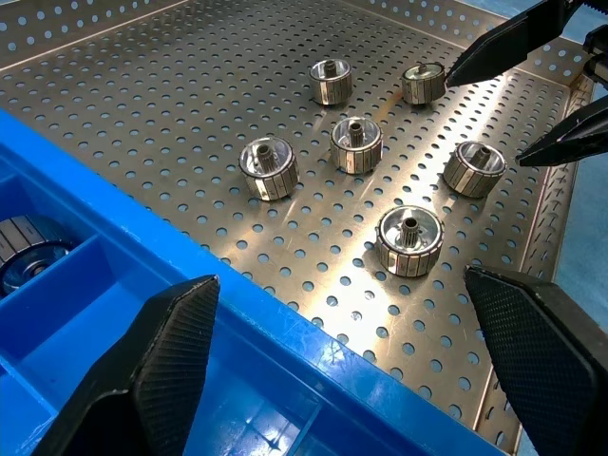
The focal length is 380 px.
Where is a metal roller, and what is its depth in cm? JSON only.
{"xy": [476, 166], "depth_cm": 24.4}
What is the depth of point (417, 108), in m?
0.307
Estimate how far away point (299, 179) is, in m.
0.244
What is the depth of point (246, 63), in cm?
31.7
